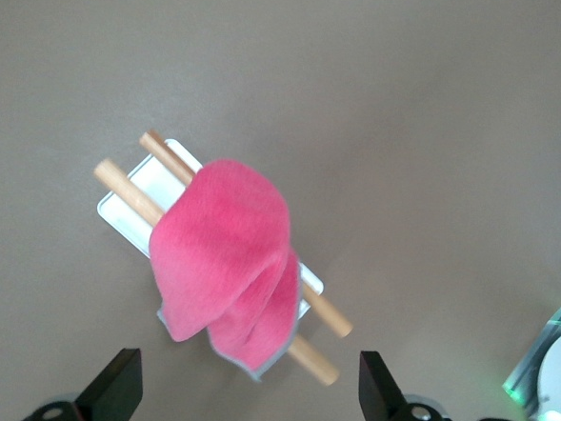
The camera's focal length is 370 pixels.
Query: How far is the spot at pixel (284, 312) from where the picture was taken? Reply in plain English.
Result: The range from the camera to the spot at pixel (284, 312) is 279 millimetres.
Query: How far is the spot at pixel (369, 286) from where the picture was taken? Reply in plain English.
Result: The range from the camera to the spot at pixel (369, 286) is 453 millimetres.
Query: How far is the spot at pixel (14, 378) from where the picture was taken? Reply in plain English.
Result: The range from the camera to the spot at pixel (14, 378) is 337 millimetres.
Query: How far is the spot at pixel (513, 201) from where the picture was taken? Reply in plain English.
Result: The range from the camera to the spot at pixel (513, 201) is 526 millimetres.
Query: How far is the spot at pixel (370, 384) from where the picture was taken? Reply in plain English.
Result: The range from the camera to the spot at pixel (370, 384) is 129 millimetres.
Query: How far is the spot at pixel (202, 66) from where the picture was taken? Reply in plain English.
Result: The range from the camera to the spot at pixel (202, 66) is 398 millimetres.
